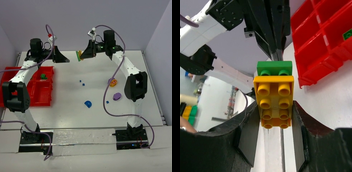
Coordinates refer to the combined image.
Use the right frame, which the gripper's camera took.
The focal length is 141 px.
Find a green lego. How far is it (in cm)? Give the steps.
Pixel: (274, 67)
Edges: (256, 68), (291, 68)
Apparent span = 291 - 256 = 35 px
Physical span ≈ 2.9 cm
Distance = focal length × physical span / apparent span = 141 × 2.9 / 35 = 11.7 cm
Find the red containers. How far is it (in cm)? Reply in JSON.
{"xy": [332, 47], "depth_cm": 41.2}
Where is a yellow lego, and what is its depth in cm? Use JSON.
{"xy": [274, 104], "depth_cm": 12.4}
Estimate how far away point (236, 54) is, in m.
0.854
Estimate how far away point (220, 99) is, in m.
2.479
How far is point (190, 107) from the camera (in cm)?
216.6
